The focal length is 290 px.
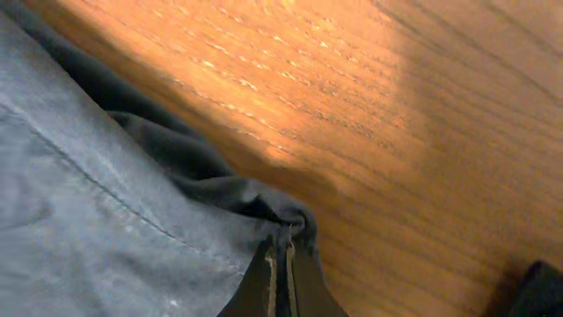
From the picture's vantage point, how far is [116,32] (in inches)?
4.56

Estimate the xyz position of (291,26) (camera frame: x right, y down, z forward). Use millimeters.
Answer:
(5, -54, 118)

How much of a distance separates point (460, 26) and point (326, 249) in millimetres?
109

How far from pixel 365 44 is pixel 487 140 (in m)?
0.065

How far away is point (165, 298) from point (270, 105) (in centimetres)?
8.7

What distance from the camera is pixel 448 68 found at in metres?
0.118

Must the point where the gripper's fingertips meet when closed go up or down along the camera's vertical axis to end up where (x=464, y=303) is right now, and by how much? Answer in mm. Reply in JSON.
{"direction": "down", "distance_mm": 25}

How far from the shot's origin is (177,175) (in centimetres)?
11.2

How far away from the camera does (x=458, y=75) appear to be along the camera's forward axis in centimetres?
11.8

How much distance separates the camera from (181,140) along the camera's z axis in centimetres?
11.1

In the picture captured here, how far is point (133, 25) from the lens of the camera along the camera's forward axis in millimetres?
116

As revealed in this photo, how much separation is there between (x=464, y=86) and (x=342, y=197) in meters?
0.069

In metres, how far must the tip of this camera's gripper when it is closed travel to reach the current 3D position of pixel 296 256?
0.020

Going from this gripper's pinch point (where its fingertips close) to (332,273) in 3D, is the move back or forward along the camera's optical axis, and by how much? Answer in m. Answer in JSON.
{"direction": "forward", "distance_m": 0.020}

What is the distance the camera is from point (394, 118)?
117 mm

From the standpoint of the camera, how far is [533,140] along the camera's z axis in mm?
118

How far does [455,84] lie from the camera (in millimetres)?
118

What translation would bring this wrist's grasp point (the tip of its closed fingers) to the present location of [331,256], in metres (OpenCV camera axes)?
(0.021, 0.005, 0.020)

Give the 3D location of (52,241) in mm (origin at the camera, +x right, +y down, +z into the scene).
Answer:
(-89, 33, 111)

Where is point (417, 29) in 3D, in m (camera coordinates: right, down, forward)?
(0.058, -0.054, 0.119)

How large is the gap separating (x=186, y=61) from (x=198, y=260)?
80 millimetres

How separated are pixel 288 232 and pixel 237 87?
2.41 inches
